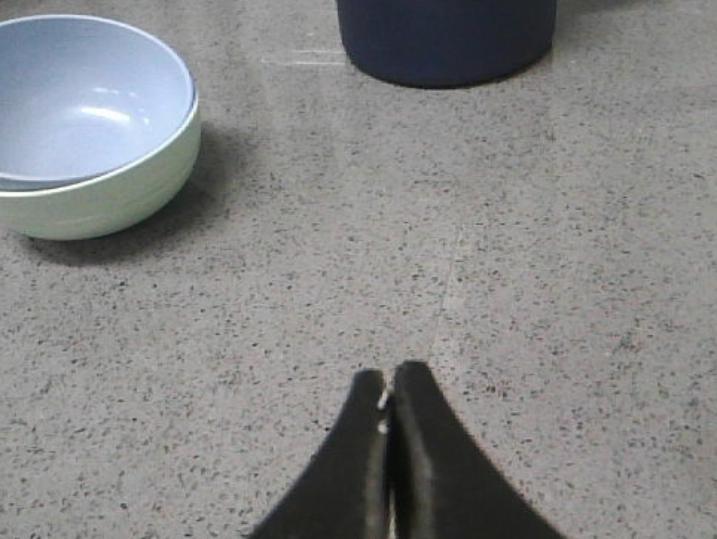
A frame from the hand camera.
Say the depth of the point at (716, 73). (Unit: mm) Answer in JSON.
=> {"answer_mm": 470}
I want to know how far the point at (0, 235) is from the camera. (Unit: mm) Answer in JSON.
=> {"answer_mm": 423}
Give me the depth of the point at (408, 24). (Unit: mm) Answer in JSON.
=> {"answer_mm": 463}
What's the camera's distance to the point at (149, 58) (mm)? Answer in JSON.
=> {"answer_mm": 427}
Which one is deeper in the image, the point at (149, 42) or the point at (502, 425)? Answer in JSON.
=> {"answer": "point at (149, 42)"}
How far away from the viewer does the point at (128, 435) sit (mm)? Answer in JSON.
=> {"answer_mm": 314}
